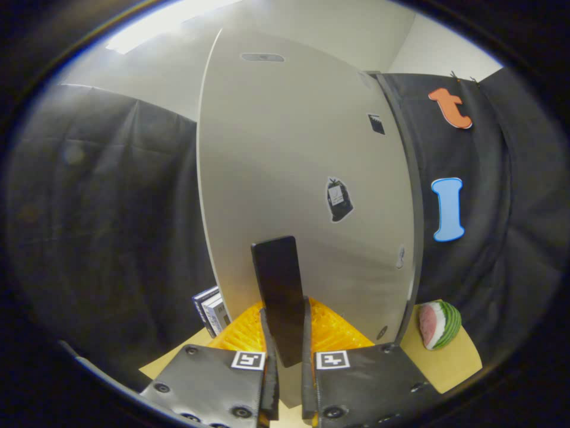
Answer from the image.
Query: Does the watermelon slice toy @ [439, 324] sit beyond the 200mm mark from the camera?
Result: yes
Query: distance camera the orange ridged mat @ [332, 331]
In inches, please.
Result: Around 3.3in.
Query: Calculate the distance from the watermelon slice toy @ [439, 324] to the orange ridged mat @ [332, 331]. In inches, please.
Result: I get 25.9in.
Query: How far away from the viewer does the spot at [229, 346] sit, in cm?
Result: 7.2cm or so.
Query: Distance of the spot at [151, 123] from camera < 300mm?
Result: no
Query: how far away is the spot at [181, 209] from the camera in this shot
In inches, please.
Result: About 34.1in.
